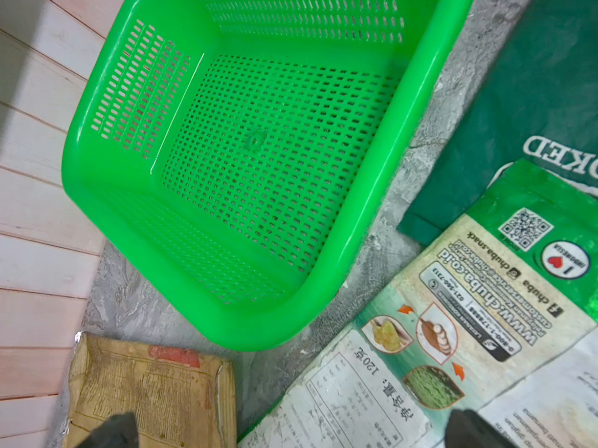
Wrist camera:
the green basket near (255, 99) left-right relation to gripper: left
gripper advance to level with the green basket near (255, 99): 30.8 cm
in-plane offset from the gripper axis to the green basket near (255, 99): left: 3.9 cm; up: 5.2 cm
